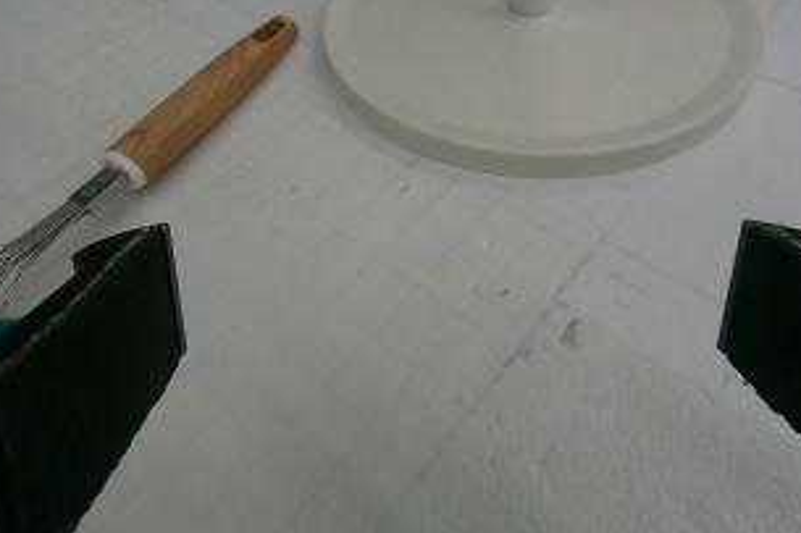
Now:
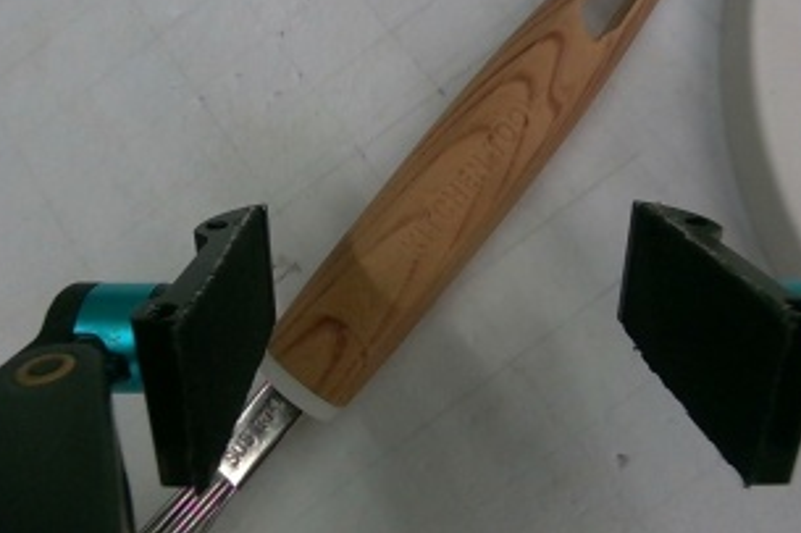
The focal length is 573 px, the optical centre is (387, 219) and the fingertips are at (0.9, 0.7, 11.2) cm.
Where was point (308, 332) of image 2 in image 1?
[126, 137]
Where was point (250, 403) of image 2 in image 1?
[95, 171]
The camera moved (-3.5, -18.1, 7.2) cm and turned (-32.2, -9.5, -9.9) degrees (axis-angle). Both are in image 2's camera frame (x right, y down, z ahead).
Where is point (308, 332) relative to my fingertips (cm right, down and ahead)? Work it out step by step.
In image 1: (126, 137)
Lens distortion: small
Without the rotation = (126, 137) rotated by (32.2, 9.5, 9.9) degrees = (228, -298)
Parallax in y = -298 − 332 = -630 px
Pixels from centre = -298 − 219 = -517 px
Depth = (focal length × move down − pixels from centre × move ahead) / parallax = (573 × (-18.1) − (-517) × 7.2) / (-630) = (-10371.3 − (-3722.4)) / (-630) = -6648.9 / (-630) = 10.6 cm
Right of the camera = (x − centre x) × depth / focal length = (308 − 387) × 10.6 / 573 = -1.5 cm
Down from the camera = (y − centre y) × depth / focal length = (332 − 219) × 10.6 / 573 = 2.1 cm
Offset = (right, down, depth) − fingertips = (-1.5, 2.1, 10.6) − (0.9, 0.7, 11.2) = (-2.4, 1.4, -0.6) cm
Between the fingers? maybe
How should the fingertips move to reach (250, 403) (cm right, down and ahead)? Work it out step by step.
In image 1: (95, 171)
Lens distortion: small
Without the rotation = (95, 171) rotated by (32.2, 9.5, 9.9) degrees = (195, -249)
Parallax in y = -249 − 403 = -652 px
Pixels from centre = -249 − 219 = -468 px
Depth = (focal length × move down − pixels from centre × move ahead) / parallax = (573 × (-18.1) − (-468) × 7.2) / (-652) = (-10371.3 − (-3369.6)) / (-652) = -7001.7 / (-652) = 10.7 cm
Right of the camera = (x − centre x) × depth / focal length = (250 − 387) × 10.7 / 573 = -2.6 cm
Down from the camera = (y − centre y) × depth / focal length = (403 − 219) × 10.7 / 573 = 3.4 cm
Offset = (right, down, depth) − fingertips = (-2.6, 3.4, 10.7) − (0.9, 0.7, 11.2) = (-3.5, 2.7, -0.5) cm
Between the fingers? no
